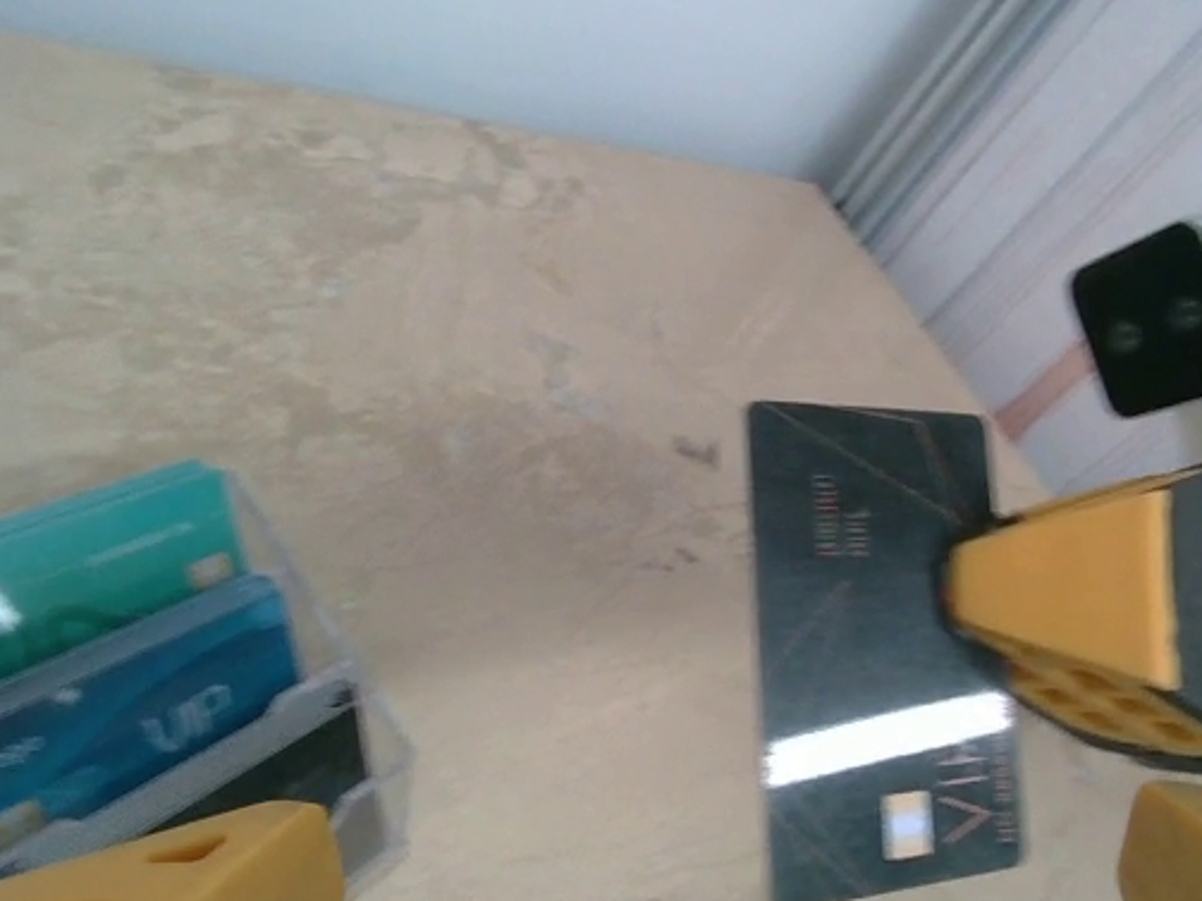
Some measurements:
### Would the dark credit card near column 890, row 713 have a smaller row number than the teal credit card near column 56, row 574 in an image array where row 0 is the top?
No.

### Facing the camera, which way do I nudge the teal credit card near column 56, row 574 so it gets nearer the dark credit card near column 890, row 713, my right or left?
Left.

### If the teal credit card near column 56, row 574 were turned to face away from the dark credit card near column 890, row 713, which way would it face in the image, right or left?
Left.

